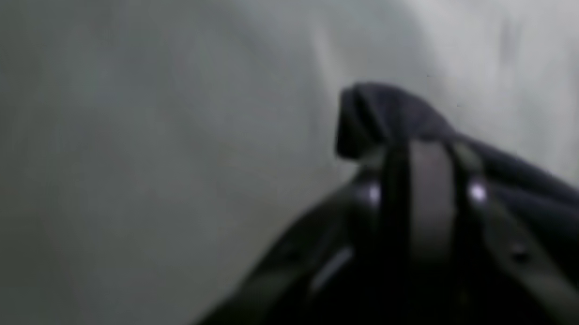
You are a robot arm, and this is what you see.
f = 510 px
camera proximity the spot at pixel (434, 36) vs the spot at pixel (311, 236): the spot at pixel (311, 236)
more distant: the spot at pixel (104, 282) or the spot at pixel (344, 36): the spot at pixel (344, 36)
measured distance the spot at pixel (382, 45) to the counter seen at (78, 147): 14.6 cm
